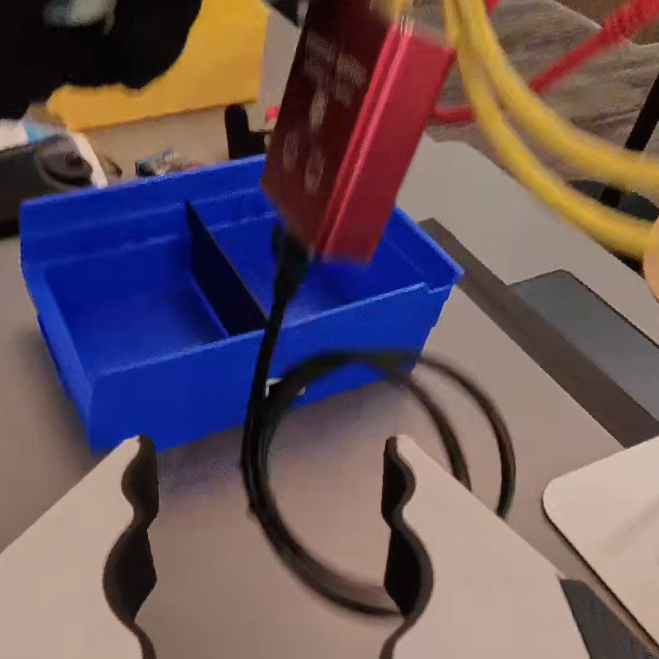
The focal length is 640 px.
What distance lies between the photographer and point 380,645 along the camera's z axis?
1.222 feet

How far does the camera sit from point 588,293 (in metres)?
0.690

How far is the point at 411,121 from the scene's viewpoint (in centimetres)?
21.2

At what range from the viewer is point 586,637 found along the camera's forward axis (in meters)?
0.078

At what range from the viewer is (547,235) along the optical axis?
2.520ft

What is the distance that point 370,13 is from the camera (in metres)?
0.209

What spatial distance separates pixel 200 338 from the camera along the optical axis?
1.895 feet
